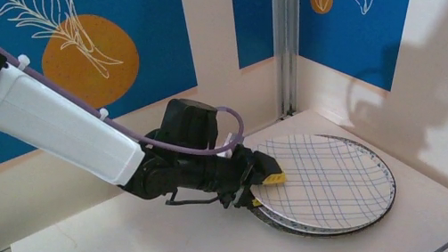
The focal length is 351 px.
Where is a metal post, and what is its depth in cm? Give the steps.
Position in the image: (286, 35)
Edge pixels: (273, 40), (297, 40)
Size in the image = 297 − 273 = 24 px
Actual size ≈ 5.4 cm
Distance = focal length × actual size ÷ size in the image = 351 × 5.4 ÷ 24 = 79.0 cm
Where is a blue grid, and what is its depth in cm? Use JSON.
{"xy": [324, 181], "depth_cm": 63.1}
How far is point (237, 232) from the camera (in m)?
0.591
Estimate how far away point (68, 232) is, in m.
0.633
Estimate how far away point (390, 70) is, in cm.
62.5
